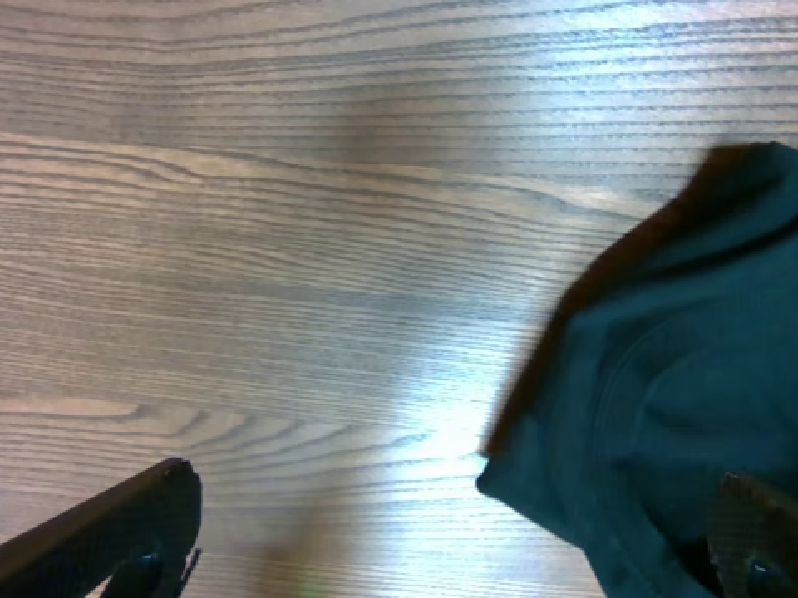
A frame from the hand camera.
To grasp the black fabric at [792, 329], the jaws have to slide right.
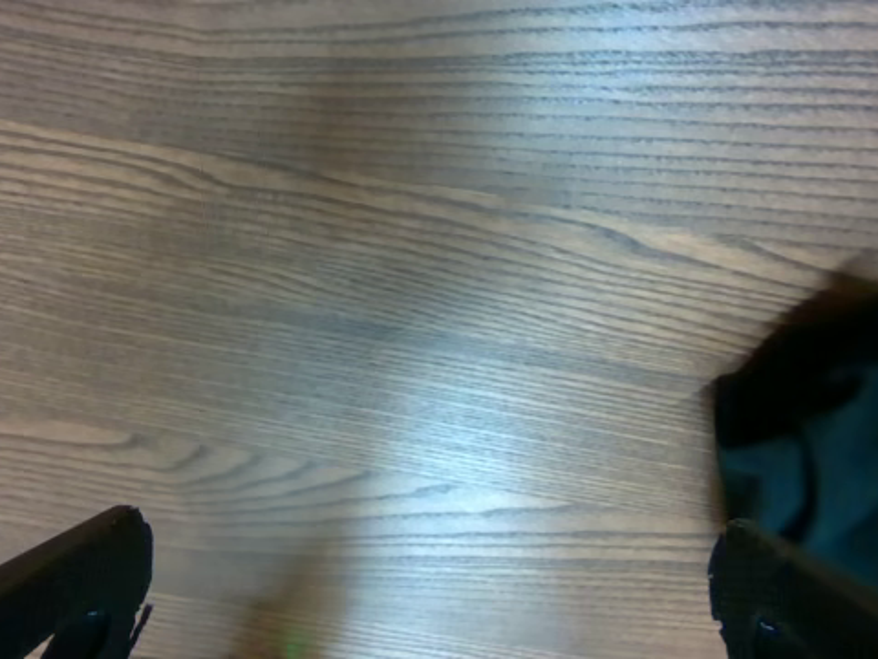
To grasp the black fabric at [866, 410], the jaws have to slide right.
